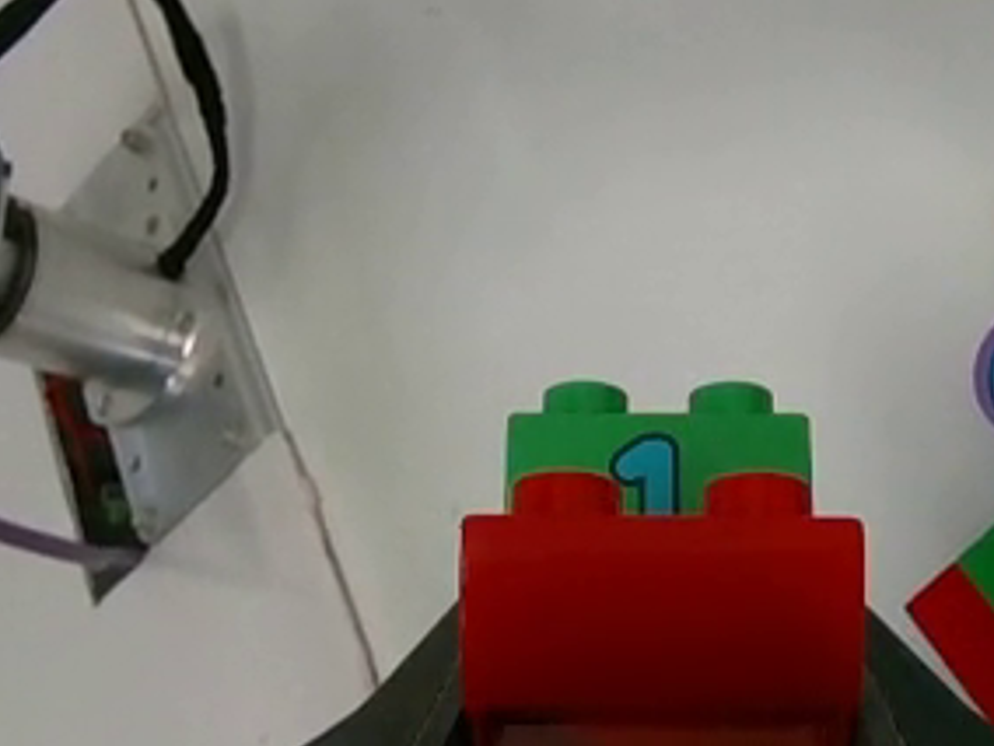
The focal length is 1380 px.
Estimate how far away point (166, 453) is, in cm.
59.2
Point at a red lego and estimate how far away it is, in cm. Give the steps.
Pixel: (642, 653)
Endpoints: (460, 635), (862, 635)
Size in the image = 862 − 460 = 402 px
True size ≈ 3.2 cm
Distance = focal length × true size / size in the image = 1380 × 3.2 / 402 = 11.0 cm
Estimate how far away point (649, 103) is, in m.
0.492
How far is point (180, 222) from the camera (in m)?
0.617
